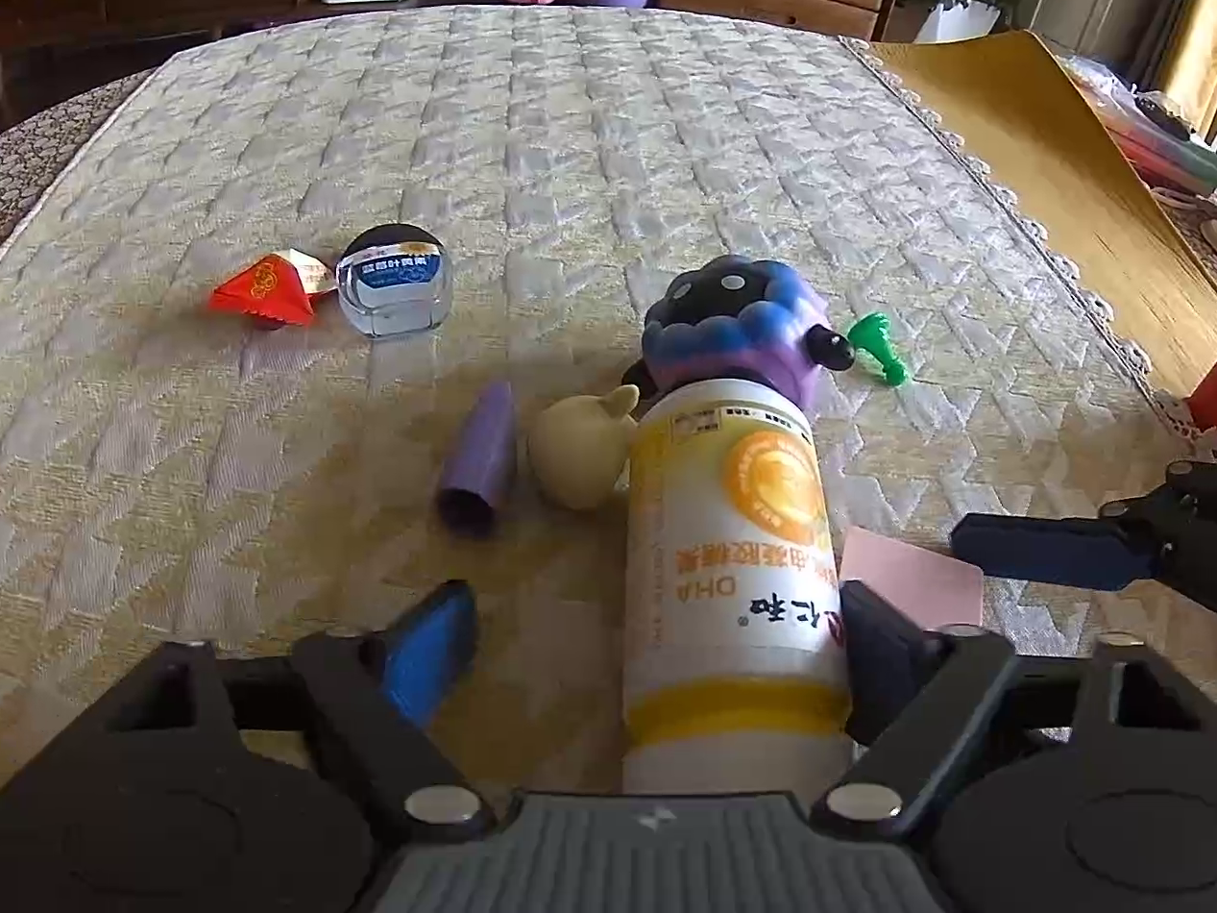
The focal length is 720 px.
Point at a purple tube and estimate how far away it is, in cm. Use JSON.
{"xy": [477, 471], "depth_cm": 16.4}
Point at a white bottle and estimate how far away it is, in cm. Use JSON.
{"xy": [734, 631], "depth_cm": 12.1}
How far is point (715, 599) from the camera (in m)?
0.125
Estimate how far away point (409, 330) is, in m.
0.218
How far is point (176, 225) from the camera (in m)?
0.241
